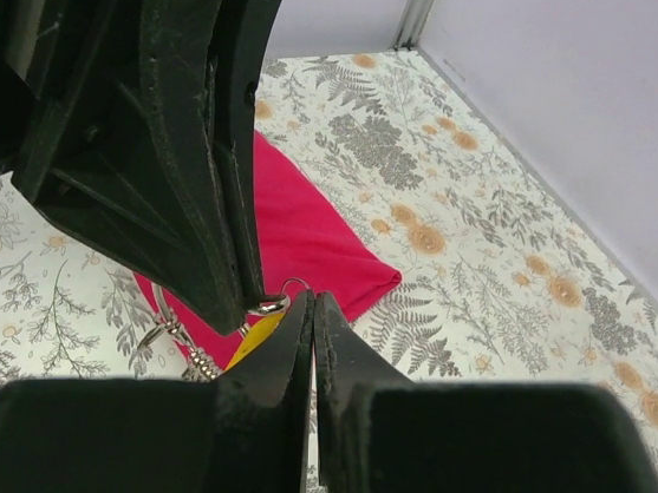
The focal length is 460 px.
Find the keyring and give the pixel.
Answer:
(268, 304)

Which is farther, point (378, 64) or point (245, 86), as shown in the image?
point (378, 64)

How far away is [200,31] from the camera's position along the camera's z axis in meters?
0.103

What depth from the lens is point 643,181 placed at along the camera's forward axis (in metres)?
0.570

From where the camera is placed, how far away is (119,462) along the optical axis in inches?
1.21

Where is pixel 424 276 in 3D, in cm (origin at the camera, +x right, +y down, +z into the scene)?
(10.3, 3.3, 50.3)

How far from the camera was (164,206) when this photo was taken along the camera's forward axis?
14.2 centimetres

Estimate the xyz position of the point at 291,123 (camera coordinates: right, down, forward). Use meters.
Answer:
(-0.050, -0.163, 0.607)

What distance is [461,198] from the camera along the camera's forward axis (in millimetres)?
596

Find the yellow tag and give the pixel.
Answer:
(253, 340)

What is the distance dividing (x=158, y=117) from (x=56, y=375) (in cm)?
32.7

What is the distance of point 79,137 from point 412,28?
2.706 feet

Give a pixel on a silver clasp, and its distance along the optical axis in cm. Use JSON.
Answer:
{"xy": [173, 332], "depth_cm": 38.6}

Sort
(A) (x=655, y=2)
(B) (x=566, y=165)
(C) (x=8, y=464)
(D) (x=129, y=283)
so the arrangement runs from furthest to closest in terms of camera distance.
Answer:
(B) (x=566, y=165) → (A) (x=655, y=2) → (D) (x=129, y=283) → (C) (x=8, y=464)

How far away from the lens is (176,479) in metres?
0.030

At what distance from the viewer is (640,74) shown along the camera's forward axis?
1.787 feet

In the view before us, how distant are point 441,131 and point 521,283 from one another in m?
0.263

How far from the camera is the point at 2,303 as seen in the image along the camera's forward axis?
0.375m

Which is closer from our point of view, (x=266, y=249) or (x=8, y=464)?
(x=8, y=464)

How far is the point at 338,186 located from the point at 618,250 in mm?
380
